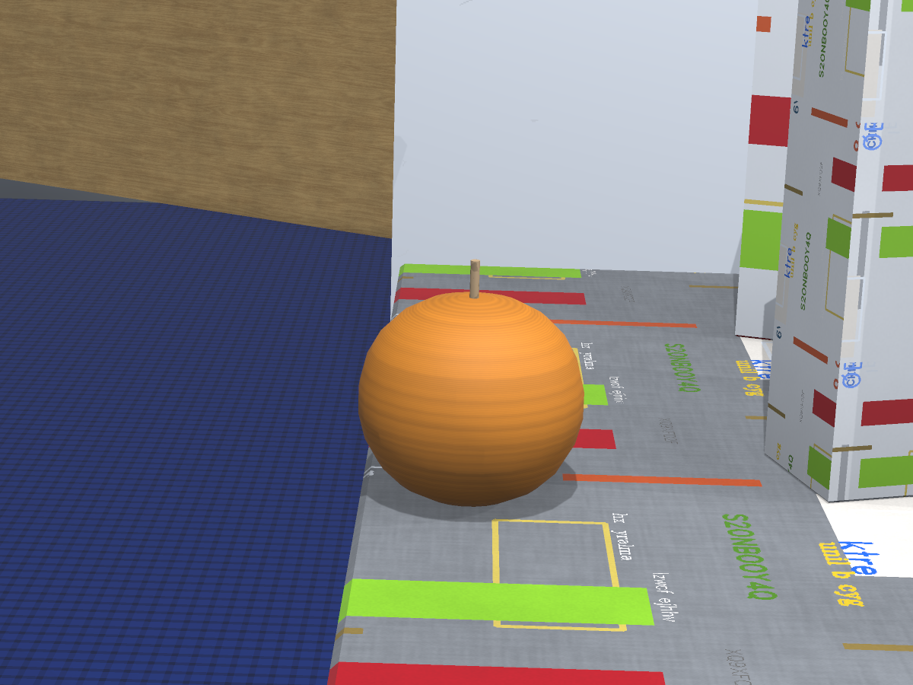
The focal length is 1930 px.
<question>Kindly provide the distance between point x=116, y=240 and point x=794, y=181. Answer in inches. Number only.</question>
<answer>163.6</answer>
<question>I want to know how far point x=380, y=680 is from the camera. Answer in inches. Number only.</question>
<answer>16.4</answer>
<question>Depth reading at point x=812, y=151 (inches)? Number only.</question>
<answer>20.8</answer>
